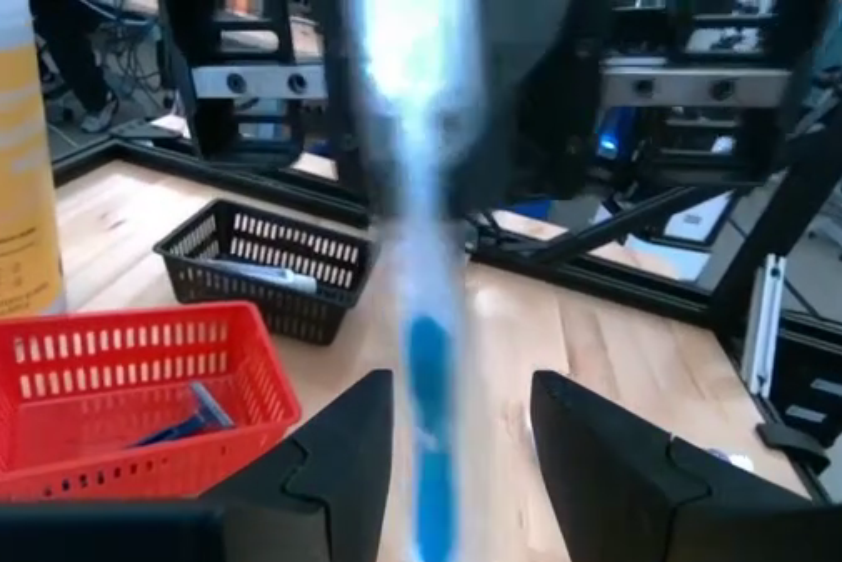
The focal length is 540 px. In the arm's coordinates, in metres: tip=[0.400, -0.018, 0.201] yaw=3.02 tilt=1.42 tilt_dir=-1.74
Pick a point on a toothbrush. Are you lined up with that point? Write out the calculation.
Toothbrush: pixel (421, 334)
Where the gripper would land if lowered vertically: (455, 425)
Offset right in the image ≈ -0.013 m
Offset up in the image ≈ 0.001 m
Image right, in the arm's axes = (cos(yaw), sin(yaw)) = (cos(3.02), sin(3.02)) = (-0.993, 0.121)
Image up, in the arm's axes = (-sin(yaw), cos(yaw)) = (-0.121, -0.993)
Move = offset right · image right + offset up · image up = -0.013 · (-0.993, 0.121) + 0.001 · (-0.121, -0.993) = (0.013, -0.003) m
New position = tip + move = (0.400, -0.018) + (0.013, -0.003) = (0.413, -0.021) m
Length of the move = √(0.013² + (-0.003)²) = 0.013 m
Lined up (within 0.02 m)? 0.013 < 0.02, so yes
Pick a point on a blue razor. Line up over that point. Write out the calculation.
Blue razor: pixel (204, 409)
Where the gripper would land if lowered vertically: (455, 425)
Offset right in the image ≈ -0.098 m
Offset up in the image ≈ 0.172 m
Image right, in the arm's axes = (cos(yaw), sin(yaw)) = (cos(3.02), sin(3.02)) = (-0.993, 0.121)
Image up, in the arm's axes = (-sin(yaw), cos(yaw)) = (-0.121, -0.993)
Move = offset right · image right + offset up · image up = -0.098 · (-0.993, 0.121) + 0.172 · (-0.121, -0.993) = (0.077, -0.183) m
New position = tip + move = (0.400, -0.018) + (0.077, -0.183) = (0.477, -0.201) m
Length of the move = √(0.077² + (-0.183)²) = 0.199 m
Lined up before the move (within 0.02 m)? 0.199 ≥ 0.02, so no
